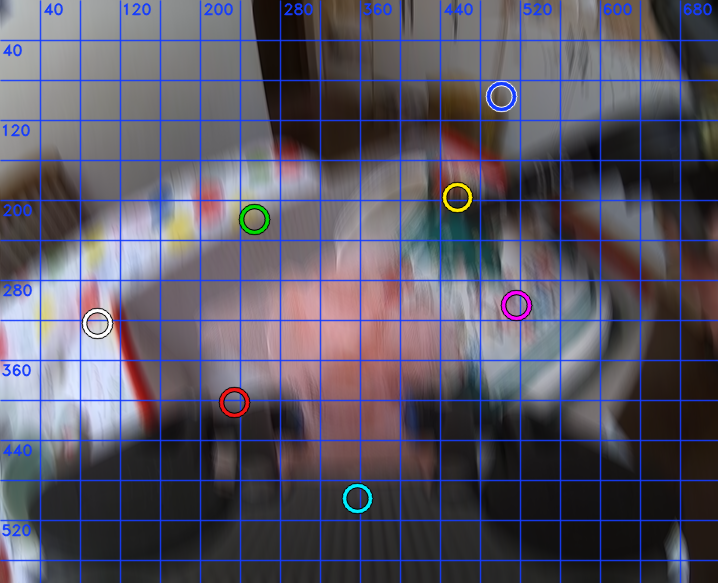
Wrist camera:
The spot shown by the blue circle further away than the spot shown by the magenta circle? Yes.
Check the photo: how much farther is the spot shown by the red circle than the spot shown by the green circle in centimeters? 3.1 centimeters.
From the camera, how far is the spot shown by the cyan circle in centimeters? 5.5 centimeters.
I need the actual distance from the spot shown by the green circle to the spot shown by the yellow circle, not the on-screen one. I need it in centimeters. 12.8 centimeters.
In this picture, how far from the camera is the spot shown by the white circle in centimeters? 27.9 centimeters.
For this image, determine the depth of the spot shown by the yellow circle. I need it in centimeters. 19.6 centimeters.
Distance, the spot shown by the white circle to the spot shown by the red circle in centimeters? 19.6 centimeters.
